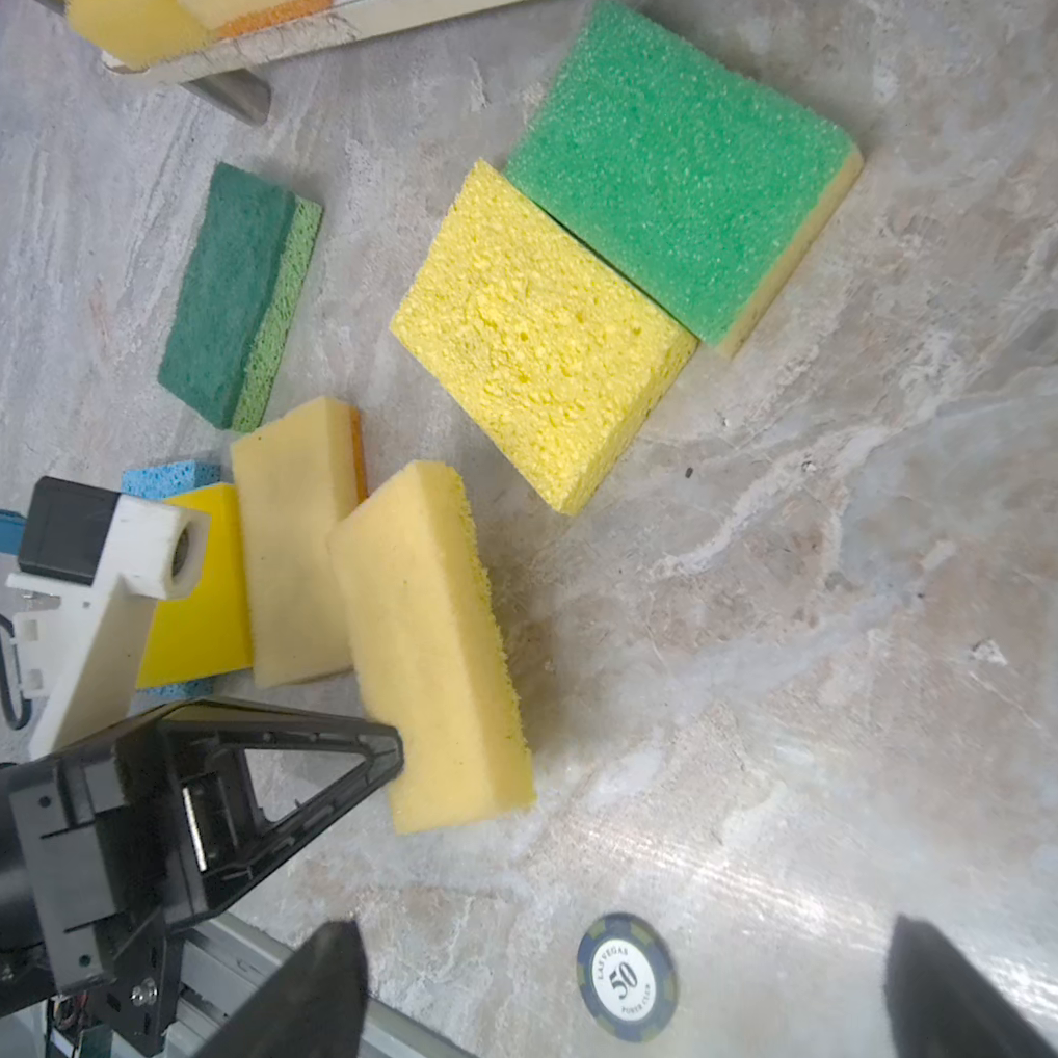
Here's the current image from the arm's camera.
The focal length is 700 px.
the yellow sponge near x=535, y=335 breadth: 8 cm.
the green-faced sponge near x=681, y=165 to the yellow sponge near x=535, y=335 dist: 8 cm.
